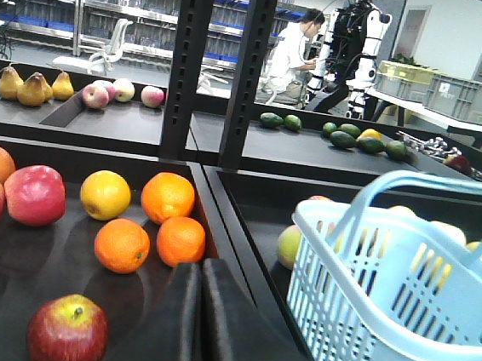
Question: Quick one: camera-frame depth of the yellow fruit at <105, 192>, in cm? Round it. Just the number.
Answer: 69

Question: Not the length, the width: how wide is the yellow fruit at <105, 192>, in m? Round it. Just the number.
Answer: 0.08

